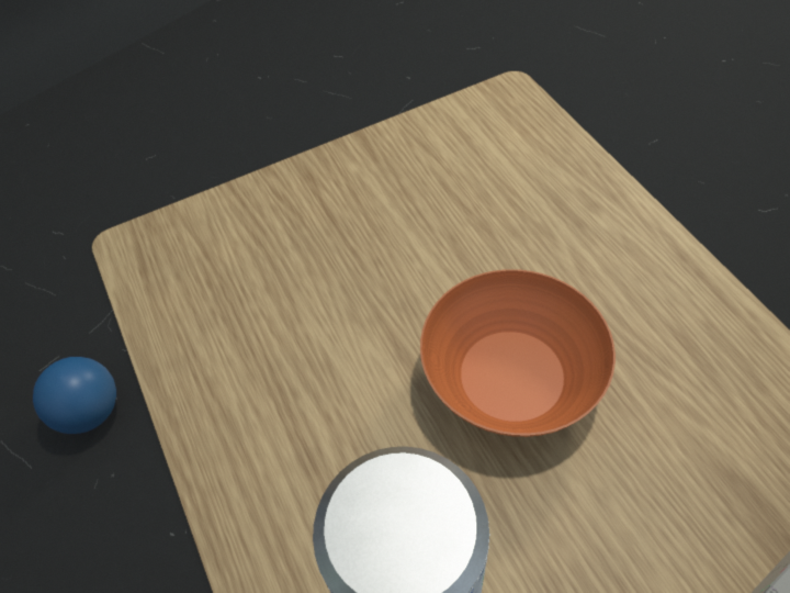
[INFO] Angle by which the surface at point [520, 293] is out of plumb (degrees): 34 degrees
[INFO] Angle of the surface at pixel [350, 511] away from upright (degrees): 90 degrees
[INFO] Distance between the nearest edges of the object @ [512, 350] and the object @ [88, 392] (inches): 6.4 in
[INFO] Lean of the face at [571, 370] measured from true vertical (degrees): 43 degrees
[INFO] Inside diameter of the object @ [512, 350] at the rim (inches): 3.7 in
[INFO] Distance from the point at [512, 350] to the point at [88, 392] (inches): 8.7 in
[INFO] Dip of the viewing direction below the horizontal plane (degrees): 54 degrees
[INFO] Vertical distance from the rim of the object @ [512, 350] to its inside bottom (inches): 1.2 in
